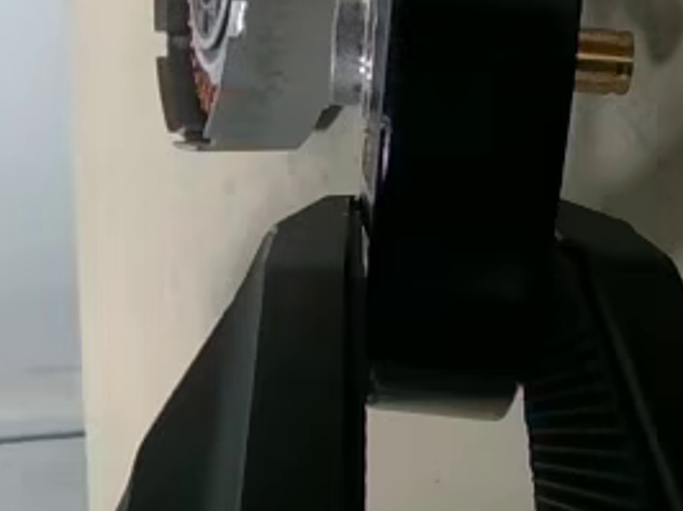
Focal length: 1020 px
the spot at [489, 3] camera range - 7 centimeters
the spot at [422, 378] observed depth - 8 centimeters
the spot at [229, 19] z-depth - 22 centimeters
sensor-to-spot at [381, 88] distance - 8 centimeters
